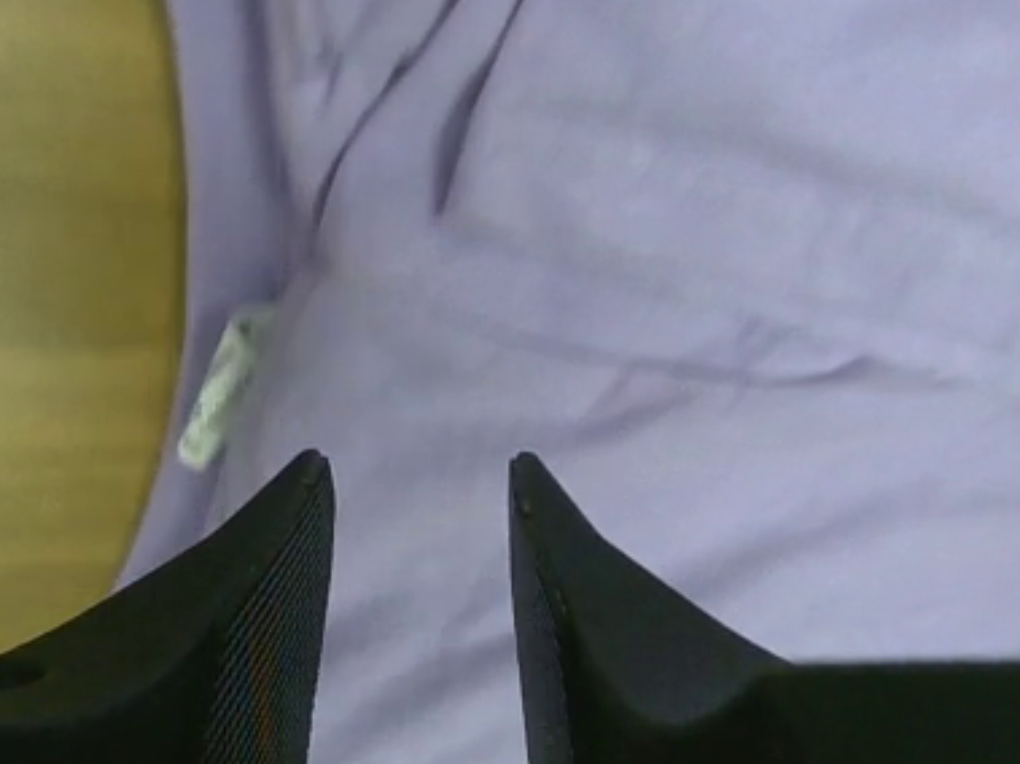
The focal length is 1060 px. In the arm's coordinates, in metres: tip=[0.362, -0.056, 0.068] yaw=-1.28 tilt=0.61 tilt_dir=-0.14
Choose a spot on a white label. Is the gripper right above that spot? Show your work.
White label: pixel (222, 396)
Where the gripper would land: (352, 370)
Offset right in the picture ≈ -0.023 m
Offset up in the picture ≈ -0.005 m
Picture right, in the arm's axes = (cos(yaw), sin(yaw)) = (cos(-1.28), sin(-1.28)) = (0.287, -0.958)
Picture up, in the arm's axes = (-sin(yaw), cos(yaw)) = (0.958, 0.287)
Move = offset right · picture right + offset up · picture up = -0.023 · (0.287, -0.958) + (-0.005) · (0.958, 0.287) = (-0.011, 0.021) m
New position = tip + move = (0.362, -0.056) + (-0.011, 0.021) = (0.351, -0.035) m
Length of the move = √((-0.011)² + 0.021²) = 0.024 m
Lined up (within 0.02 m)? 0.024 ≥ 0.02, so no
